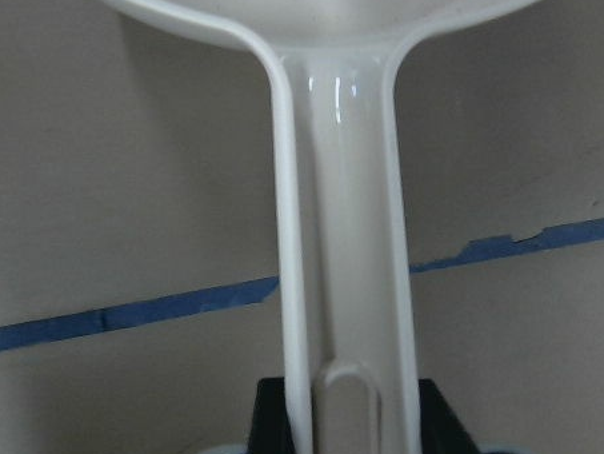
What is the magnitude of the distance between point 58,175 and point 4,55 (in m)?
0.055

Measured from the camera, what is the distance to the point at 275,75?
0.144m

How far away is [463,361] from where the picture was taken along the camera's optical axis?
291 millimetres

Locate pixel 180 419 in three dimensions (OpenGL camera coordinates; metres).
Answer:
(-0.053, -0.084, -0.274)

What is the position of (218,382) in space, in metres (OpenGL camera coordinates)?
(-0.037, -0.068, -0.276)

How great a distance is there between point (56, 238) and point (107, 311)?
0.038 m

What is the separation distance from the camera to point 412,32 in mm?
152

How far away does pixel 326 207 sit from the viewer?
152 mm

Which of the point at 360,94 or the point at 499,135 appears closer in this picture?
the point at 360,94

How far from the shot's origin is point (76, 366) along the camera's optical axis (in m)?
0.267

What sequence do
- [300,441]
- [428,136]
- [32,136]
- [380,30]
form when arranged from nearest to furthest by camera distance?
[300,441], [380,30], [32,136], [428,136]

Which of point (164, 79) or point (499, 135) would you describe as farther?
point (499, 135)

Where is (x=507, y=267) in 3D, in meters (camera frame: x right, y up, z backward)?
(0.096, -0.019, -0.292)

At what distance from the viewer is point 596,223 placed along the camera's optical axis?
29.8cm

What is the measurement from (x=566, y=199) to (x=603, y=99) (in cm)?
5.2

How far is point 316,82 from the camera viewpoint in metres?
0.153

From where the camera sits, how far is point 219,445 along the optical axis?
27.7 cm

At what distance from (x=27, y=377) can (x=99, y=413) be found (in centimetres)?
3.4

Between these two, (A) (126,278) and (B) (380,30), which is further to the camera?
(A) (126,278)

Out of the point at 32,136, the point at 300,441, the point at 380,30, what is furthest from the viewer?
the point at 32,136

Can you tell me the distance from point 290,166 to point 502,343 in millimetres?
191

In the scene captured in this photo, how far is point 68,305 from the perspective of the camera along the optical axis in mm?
266

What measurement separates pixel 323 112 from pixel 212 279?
0.139 metres
